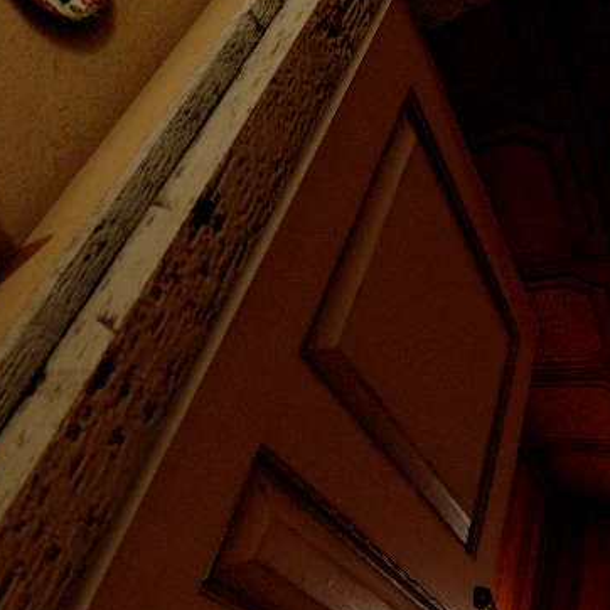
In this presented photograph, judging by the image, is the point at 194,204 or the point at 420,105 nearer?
the point at 194,204

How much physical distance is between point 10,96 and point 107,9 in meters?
0.41

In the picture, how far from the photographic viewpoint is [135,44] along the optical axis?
60.6 inches

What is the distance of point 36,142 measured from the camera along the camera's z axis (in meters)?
1.26

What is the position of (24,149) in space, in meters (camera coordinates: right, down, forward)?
(-0.64, -0.35, 1.23)

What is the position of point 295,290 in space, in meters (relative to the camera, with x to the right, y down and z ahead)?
(-0.02, -0.02, 0.83)

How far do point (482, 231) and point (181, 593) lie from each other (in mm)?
1203

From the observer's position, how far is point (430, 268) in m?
1.22

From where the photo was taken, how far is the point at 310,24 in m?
1.00

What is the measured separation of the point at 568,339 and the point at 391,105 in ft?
7.58

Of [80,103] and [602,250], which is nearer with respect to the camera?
[80,103]

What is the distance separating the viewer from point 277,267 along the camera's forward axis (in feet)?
2.63

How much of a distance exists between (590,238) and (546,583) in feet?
9.27

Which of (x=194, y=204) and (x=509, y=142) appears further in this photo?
(x=509, y=142)

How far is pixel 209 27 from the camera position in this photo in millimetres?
1517

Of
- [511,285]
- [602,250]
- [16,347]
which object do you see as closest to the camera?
[16,347]

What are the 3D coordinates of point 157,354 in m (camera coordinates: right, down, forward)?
(-0.18, 0.06, 0.65)

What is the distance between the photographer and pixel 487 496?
1.38 metres

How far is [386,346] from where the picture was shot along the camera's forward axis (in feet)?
3.39

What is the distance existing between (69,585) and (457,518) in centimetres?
97

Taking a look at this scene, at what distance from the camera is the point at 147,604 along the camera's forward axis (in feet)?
1.78

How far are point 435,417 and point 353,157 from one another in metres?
0.56

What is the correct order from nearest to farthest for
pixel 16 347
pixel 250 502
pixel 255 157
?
1. pixel 16 347
2. pixel 250 502
3. pixel 255 157
